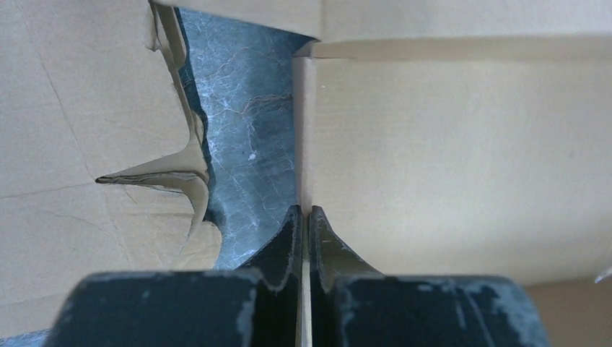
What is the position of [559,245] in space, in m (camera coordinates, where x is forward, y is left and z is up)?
(0.244, -0.197, -0.056)

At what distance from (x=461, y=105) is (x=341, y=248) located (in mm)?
144

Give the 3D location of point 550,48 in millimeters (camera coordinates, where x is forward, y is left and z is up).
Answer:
(187, -145, 76)

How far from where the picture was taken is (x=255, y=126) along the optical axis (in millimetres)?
175

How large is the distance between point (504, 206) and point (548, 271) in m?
0.08

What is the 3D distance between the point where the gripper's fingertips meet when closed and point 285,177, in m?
0.04

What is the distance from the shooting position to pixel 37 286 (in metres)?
0.18

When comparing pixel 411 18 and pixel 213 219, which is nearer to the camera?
pixel 411 18

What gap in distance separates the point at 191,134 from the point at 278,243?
0.09 m

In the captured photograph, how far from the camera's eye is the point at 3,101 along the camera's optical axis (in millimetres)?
143

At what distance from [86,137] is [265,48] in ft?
0.33

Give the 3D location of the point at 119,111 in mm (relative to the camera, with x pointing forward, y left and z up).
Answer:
(146, 90, 30)

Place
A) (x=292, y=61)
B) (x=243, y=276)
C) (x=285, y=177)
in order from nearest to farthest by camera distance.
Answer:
(x=243, y=276), (x=292, y=61), (x=285, y=177)

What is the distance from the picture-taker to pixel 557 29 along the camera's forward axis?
17.9 cm

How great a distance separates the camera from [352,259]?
0.09 meters

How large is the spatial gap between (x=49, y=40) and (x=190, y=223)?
10.1 centimetres

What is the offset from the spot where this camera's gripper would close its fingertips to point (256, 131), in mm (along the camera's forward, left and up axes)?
(27, 29, 43)

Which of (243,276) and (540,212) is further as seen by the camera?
(540,212)

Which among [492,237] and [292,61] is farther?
[492,237]

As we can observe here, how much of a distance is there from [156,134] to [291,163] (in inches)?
2.90

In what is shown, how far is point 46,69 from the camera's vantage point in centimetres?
13.9

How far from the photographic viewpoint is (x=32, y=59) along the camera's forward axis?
5.42 inches

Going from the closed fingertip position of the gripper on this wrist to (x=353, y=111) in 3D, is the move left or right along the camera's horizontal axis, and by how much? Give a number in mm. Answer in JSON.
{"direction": "right", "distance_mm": 27}

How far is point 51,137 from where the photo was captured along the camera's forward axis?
0.496 ft

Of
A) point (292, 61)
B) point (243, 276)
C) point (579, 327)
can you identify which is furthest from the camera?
point (579, 327)

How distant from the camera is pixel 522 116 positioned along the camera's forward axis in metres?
0.20

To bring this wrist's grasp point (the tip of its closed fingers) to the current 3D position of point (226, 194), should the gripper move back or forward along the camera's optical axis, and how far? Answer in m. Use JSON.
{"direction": "forward", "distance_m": 0.037}
